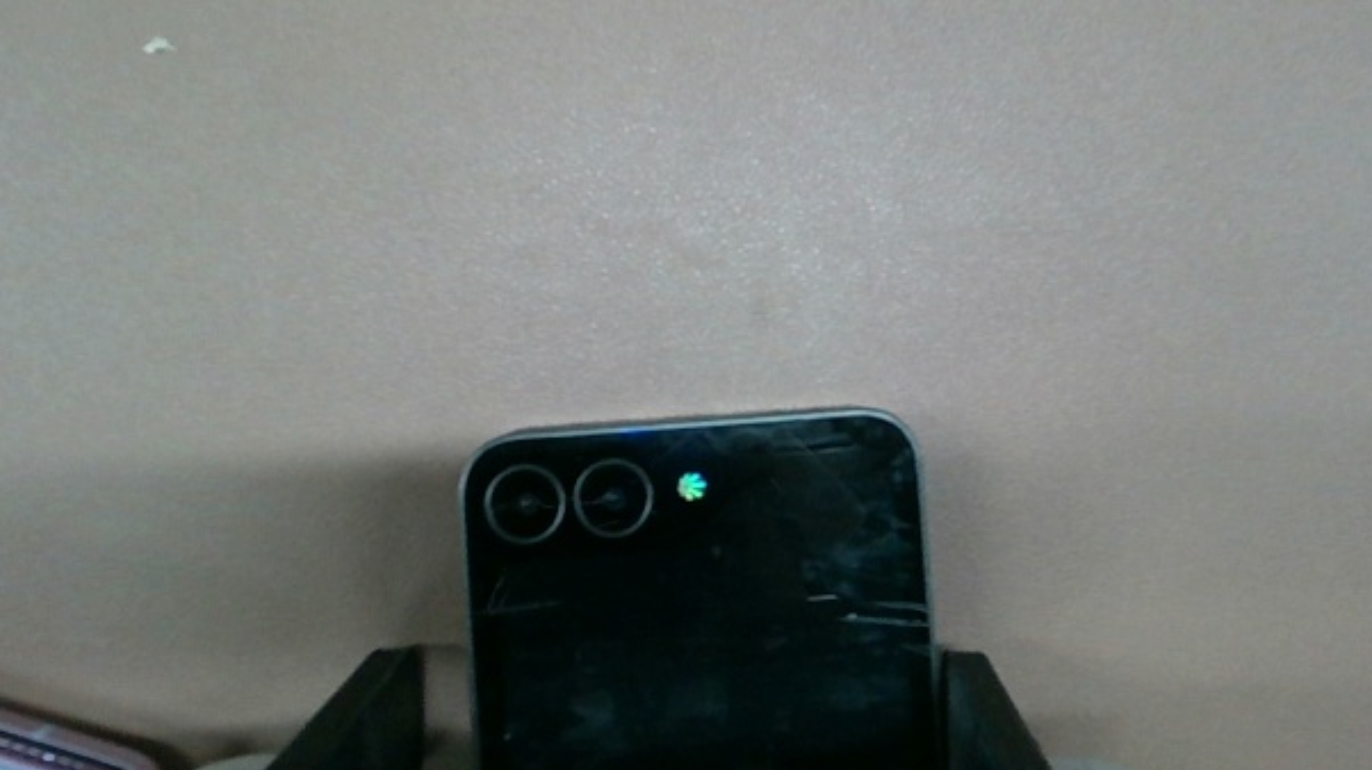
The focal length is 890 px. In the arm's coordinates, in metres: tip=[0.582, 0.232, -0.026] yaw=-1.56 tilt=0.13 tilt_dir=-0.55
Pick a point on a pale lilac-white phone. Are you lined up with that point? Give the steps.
Pale lilac-white phone: pixel (60, 757)
Spot straight below the gripper: (681, 671)
Offset right in the image: about -0.094 m
Offset up in the image: about -0.001 m
Image right, in the arm's axes = (cos(yaw), sin(yaw)) = (cos(-1.56), sin(-1.56)) = (0.011, -1.000)
Image up, in the arm's axes = (-sin(yaw), cos(yaw)) = (1.000, 0.011)
Move = offset right * image right + offset up * image up = -0.094 * (0.011, -1.000) + (-0.001) * (1.000, 0.011) = (-0.002, 0.094) m
Target = tip + move = (0.582, 0.232) + (-0.002, 0.094) = (0.580, 0.326) m
Length of the move = sqrt((-0.002)^2 + 0.094^2) = 0.094 m
Lined up (within 0.02 m)? 0.094 >= 0.02, so no
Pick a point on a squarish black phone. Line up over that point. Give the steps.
Squarish black phone: pixel (705, 645)
Spot straight below the gripper: (681, 671)
Offset right in the image: about 0.004 m
Offset up in the image: about 0.015 m
Image right, in the arm's axes = (cos(yaw), sin(yaw)) = (cos(-1.56), sin(-1.56)) = (0.011, -1.000)
Image up, in the arm's axes = (-sin(yaw), cos(yaw)) = (1.000, 0.011)
Move = offset right * image right + offset up * image up = 0.004 * (0.011, -1.000) + 0.015 * (1.000, 0.011) = (0.015, -0.004) m
Target = tip + move = (0.582, 0.232) + (0.015, -0.004) = (0.597, 0.228) m
Length of the move = sqrt(0.015^2 + (-0.004)^2) = 0.016 m
Lined up already (within 0.02 m)? 0.016 < 0.02, so yes
